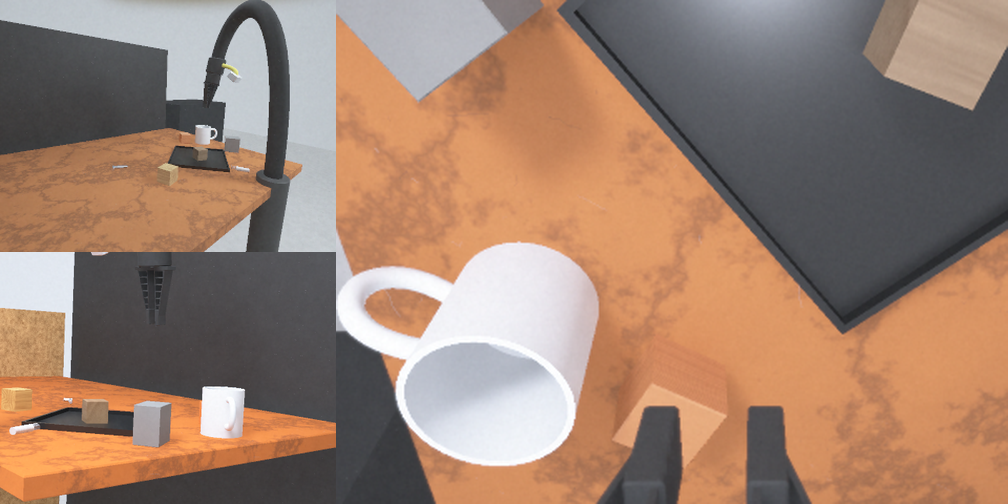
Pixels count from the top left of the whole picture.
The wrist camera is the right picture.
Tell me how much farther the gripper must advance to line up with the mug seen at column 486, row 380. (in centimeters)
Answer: 16.0 cm
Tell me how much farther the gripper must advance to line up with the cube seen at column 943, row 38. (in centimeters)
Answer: 13.8 cm
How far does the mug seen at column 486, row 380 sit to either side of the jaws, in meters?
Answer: 0.126 m left
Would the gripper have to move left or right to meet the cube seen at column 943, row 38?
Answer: right
